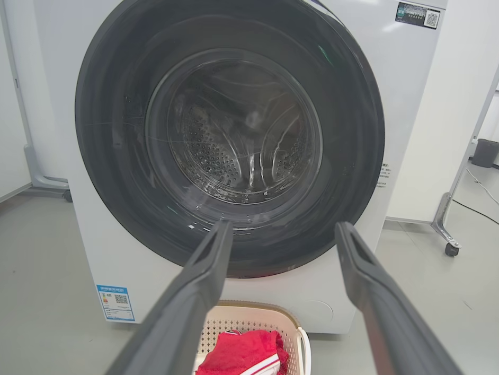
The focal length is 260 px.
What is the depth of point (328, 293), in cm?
54.6
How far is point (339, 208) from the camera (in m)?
0.43
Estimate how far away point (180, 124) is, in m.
0.43
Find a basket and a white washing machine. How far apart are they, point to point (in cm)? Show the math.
Basket: at (239, 316), depth ≈ 51.9 cm
White washing machine: at (235, 102), depth ≈ 41.7 cm
Difference in the image plane ≈ 38.8 cm
Depth difference = 51.9 - 41.7 = 10.2 cm
Total distance = √(difference in the image plane² + depth difference²) = √(38.8² + 10.2²) = 40.1 cm
